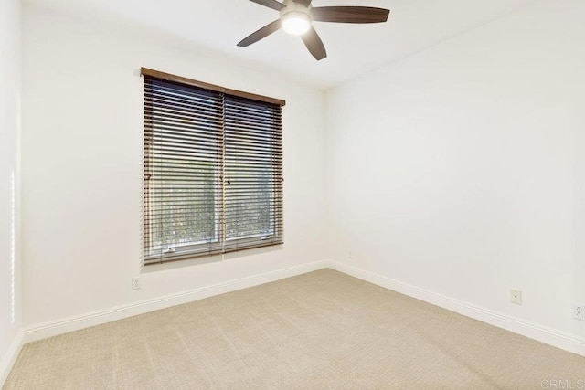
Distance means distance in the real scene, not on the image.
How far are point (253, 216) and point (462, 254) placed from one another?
2.24 meters

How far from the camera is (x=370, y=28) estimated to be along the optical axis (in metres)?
2.45

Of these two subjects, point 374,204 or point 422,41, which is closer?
point 422,41

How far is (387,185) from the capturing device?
3.25m

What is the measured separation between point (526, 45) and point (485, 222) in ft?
4.74

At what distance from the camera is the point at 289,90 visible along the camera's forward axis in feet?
12.0

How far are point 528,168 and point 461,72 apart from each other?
1.05 metres

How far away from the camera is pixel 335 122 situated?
12.8ft

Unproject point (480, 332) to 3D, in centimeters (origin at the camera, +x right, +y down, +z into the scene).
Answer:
(152, 111, 224)

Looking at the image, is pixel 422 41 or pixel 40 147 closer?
pixel 40 147

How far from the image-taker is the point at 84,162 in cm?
234

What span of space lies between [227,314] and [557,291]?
2667 mm

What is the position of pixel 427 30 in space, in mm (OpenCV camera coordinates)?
(1209, -1476, 2477)

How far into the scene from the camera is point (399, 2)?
2.09 m

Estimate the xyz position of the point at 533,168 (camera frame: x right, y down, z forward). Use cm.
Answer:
(187, -21, 214)

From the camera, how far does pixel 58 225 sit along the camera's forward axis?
88.0 inches

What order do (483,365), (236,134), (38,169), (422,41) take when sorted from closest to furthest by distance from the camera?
(483,365) < (38,169) < (422,41) < (236,134)

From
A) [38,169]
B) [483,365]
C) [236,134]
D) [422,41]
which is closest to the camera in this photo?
[483,365]

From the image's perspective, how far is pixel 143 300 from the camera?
263cm

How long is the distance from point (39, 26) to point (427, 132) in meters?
3.51

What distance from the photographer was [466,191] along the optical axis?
99.3 inches

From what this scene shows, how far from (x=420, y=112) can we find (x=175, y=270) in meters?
3.01

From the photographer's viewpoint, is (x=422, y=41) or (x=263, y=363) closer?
(x=263, y=363)
